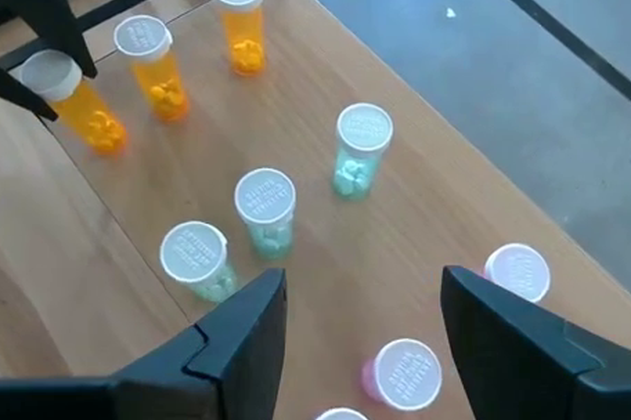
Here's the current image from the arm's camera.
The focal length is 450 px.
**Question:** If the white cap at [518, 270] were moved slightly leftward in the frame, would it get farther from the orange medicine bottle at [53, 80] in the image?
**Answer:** no

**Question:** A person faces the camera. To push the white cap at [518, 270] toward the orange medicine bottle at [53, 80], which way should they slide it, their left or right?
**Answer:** right

